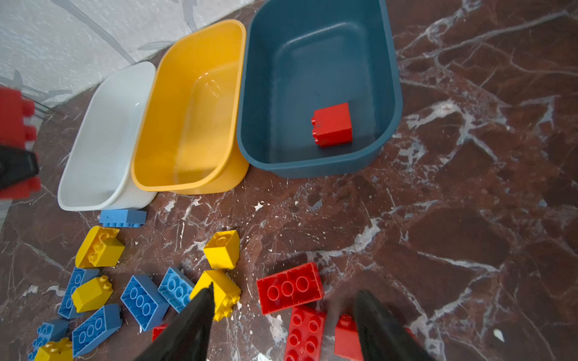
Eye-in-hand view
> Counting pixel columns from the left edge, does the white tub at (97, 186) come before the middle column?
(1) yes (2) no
(1) yes
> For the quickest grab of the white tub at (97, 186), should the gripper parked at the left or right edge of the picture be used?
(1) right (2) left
(2) left
